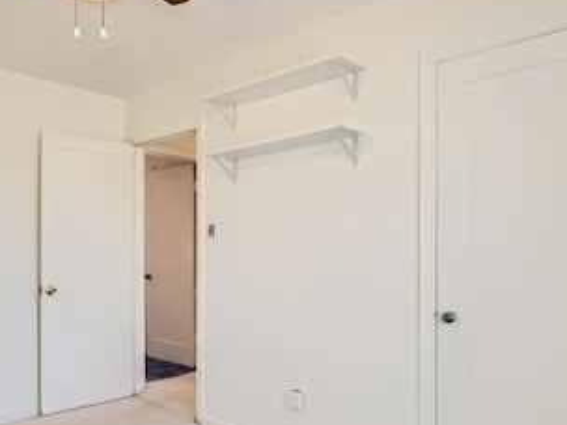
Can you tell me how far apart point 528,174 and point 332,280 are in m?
1.04

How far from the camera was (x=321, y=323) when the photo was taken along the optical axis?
302 centimetres

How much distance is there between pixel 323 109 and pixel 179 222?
291 centimetres

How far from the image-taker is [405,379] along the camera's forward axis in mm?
2705

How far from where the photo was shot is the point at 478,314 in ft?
8.40

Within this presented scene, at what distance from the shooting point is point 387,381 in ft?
9.07

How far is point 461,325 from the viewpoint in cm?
259

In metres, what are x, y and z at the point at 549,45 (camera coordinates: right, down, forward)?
(1.03, -0.66, 2.47)

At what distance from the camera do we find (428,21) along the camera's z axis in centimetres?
280

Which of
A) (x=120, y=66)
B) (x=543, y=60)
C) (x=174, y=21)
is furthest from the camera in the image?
(x=120, y=66)

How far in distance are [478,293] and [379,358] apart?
582mm

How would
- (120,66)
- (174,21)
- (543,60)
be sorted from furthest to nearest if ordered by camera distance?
(120,66) > (174,21) > (543,60)

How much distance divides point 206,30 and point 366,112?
1058mm

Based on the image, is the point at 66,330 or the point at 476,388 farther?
the point at 66,330

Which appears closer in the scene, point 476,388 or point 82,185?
point 476,388

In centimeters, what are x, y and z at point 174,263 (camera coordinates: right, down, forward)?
(-123, 57, 562)

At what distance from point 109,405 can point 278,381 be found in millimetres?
1534

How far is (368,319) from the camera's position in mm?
2849

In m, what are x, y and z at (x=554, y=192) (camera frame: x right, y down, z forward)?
(1.06, -0.06, 2.43)

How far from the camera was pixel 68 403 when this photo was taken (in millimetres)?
3586

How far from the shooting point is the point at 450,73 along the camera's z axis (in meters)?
2.72

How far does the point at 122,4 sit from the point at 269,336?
2.09 metres

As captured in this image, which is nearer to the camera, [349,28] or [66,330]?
[349,28]
